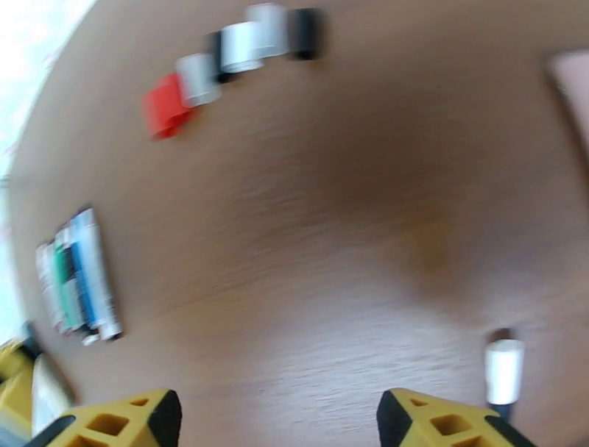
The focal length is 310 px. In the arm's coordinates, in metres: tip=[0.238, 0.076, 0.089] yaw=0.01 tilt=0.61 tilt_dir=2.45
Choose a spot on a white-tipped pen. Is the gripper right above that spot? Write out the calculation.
White-tipped pen: pixel (504, 372)
Where the gripper would land: (360, 325)
Offset right in the image: about 0.082 m
Offset up in the image: about -0.016 m
Image right, in the arm's axes = (cos(yaw), sin(yaw)) = (cos(0.01), sin(0.01)) = (1.000, 0.010)
Image up, in the arm's axes = (-sin(yaw), cos(yaw)) = (-0.010, 1.000)
Move = offset right * image right + offset up * image up = 0.082 * (1.000, 0.010) + (-0.016) * (-0.010, 1.000) = (0.082, -0.015) m
Target = tip + move = (0.238, 0.076) + (0.082, -0.015) = (0.320, 0.061) m
Length of the move = sqrt(0.082^2 + (-0.015)^2) = 0.083 m
Lined up (within 0.02 m)? 0.083 >= 0.02, so no
